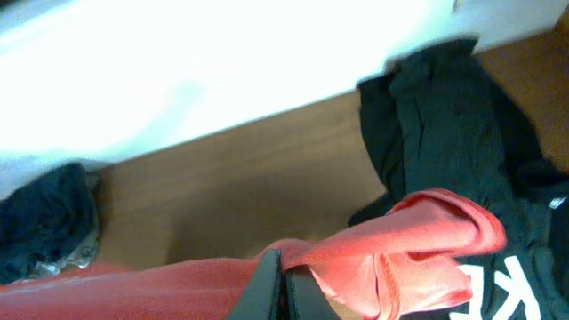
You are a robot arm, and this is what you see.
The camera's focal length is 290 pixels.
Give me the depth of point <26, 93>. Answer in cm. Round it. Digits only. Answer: 53
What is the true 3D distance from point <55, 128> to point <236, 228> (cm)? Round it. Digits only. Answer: 45
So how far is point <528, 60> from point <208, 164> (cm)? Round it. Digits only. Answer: 71
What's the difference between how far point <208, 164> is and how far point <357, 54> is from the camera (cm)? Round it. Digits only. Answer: 13
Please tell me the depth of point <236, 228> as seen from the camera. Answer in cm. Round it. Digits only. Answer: 61
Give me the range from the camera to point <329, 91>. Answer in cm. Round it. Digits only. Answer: 66
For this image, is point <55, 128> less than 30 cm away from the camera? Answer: Nope
